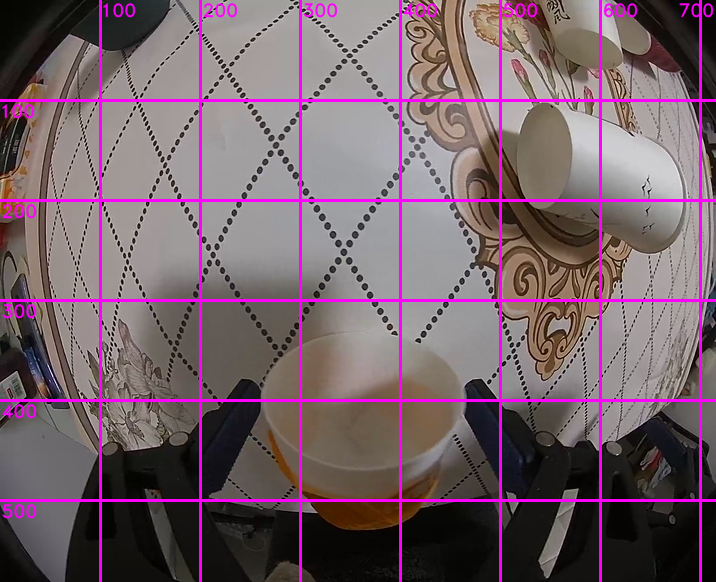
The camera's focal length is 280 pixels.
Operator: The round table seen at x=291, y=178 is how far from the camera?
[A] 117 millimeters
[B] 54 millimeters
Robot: A
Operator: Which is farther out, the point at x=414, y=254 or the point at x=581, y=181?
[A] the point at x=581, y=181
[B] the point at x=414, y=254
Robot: B
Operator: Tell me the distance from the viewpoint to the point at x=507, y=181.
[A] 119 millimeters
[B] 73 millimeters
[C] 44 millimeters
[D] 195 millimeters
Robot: A
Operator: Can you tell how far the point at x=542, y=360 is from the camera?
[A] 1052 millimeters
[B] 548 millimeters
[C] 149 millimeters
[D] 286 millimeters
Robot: C
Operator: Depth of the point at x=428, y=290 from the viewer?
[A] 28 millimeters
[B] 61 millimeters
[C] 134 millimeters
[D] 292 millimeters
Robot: C
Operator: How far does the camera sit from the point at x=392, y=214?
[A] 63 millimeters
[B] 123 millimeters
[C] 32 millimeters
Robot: B
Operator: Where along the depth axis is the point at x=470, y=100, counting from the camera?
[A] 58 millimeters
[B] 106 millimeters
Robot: B
